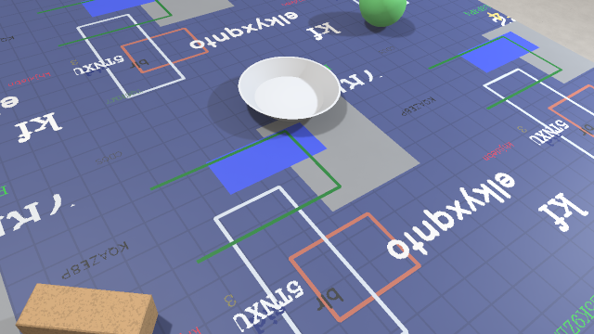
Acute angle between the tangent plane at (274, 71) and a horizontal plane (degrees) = 45
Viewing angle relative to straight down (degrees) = 43
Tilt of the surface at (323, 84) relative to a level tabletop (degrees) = 44
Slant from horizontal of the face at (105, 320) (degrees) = 0
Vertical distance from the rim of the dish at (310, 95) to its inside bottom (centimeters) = 1.4
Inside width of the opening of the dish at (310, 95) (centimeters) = 9.7
